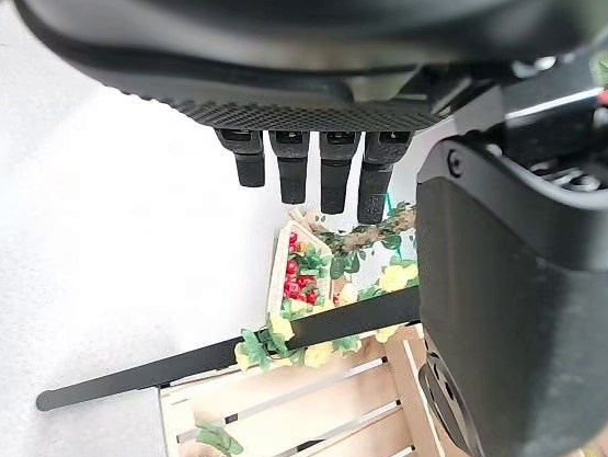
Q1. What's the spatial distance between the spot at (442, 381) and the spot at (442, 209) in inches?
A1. Approximately 2.1 inches

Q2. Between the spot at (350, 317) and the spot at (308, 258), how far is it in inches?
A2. Approximately 38.2 inches

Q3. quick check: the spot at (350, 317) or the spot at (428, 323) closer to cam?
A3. The spot at (428, 323)

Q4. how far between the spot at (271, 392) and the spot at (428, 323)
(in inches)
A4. Approximately 17.1 inches

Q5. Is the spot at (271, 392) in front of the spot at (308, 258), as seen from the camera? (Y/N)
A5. Y

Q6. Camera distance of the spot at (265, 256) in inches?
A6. Approximately 52.1 inches

